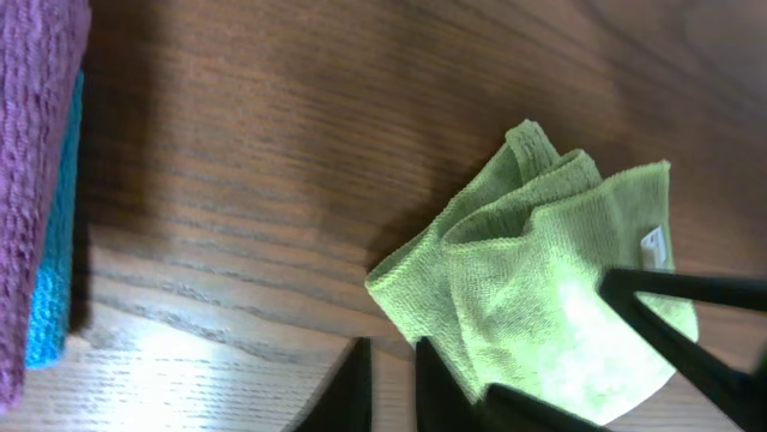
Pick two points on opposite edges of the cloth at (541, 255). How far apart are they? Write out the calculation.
Actual span ~ 15.4 cm
Edges: (468, 183), (666, 378)
Span in pixels = sqrt((666 - 468)**2 + (378 - 183)**2) = 278 px
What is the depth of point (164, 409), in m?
0.184
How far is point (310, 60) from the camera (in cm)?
19.3
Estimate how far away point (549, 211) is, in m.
0.186
